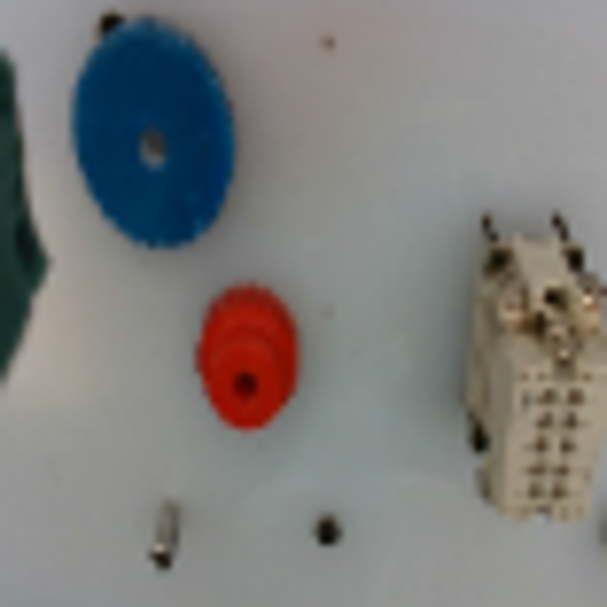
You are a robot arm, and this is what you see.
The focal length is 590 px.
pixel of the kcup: Not in the image
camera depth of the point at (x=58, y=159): 26 cm
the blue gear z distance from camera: 24 cm
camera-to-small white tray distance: Not in frame
